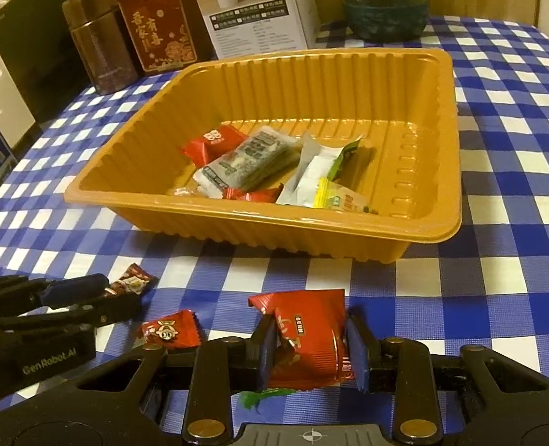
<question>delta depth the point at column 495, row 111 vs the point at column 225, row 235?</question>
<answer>Approximately 0.049m.</answer>
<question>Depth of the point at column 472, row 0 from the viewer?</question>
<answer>Close to 0.445m.</answer>
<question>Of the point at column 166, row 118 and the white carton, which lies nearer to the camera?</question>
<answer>The closer one is the point at column 166, row 118.</answer>
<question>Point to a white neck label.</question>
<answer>I don't see a white neck label.</answer>
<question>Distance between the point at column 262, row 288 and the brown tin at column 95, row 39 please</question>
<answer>~0.514m</answer>
